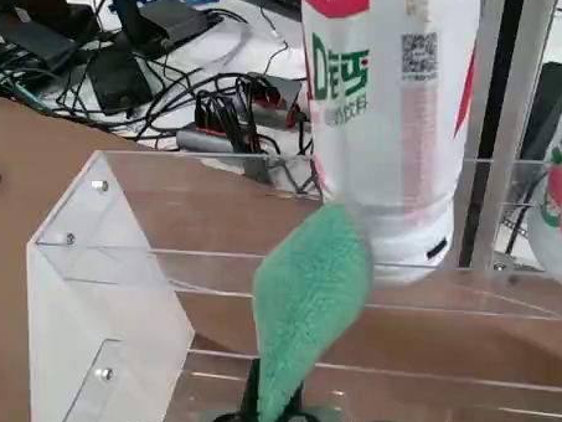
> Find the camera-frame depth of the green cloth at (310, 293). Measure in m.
0.146 metres.
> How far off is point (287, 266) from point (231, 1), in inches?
38.3 inches.
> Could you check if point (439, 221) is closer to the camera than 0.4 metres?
Yes.
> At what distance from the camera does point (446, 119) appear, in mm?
168 millimetres.
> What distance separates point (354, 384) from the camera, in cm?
39.5 centimetres.
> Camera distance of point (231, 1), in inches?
39.7 inches.
